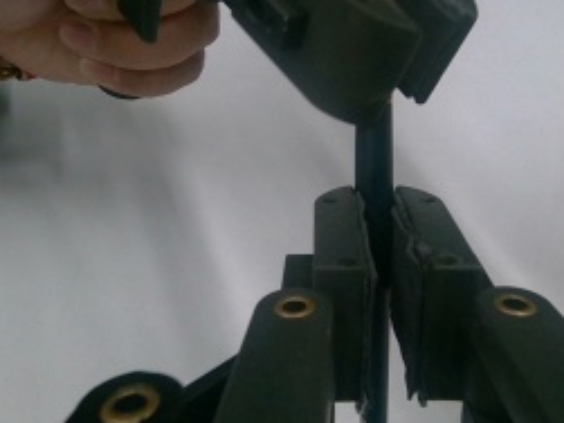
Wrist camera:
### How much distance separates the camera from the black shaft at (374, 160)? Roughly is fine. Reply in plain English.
In this image, the depth of the black shaft at (374, 160) is roughly 9 cm.

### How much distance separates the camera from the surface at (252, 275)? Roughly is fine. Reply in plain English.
In this image, the depth of the surface at (252, 275) is roughly 21 cm.

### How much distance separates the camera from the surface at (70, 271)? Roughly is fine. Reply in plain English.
In this image, the depth of the surface at (70, 271) is roughly 22 cm.

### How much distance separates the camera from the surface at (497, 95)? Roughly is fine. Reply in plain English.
In this image, the depth of the surface at (497, 95) is roughly 27 cm.

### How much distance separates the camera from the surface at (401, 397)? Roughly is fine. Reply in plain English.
In this image, the depth of the surface at (401, 397) is roughly 17 cm.

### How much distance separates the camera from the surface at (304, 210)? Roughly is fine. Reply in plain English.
In this image, the depth of the surface at (304, 210) is roughly 23 cm.

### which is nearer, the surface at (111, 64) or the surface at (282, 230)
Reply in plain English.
Between the surface at (282, 230) and the surface at (111, 64), the nearer to the camera turns out to be the surface at (111, 64).

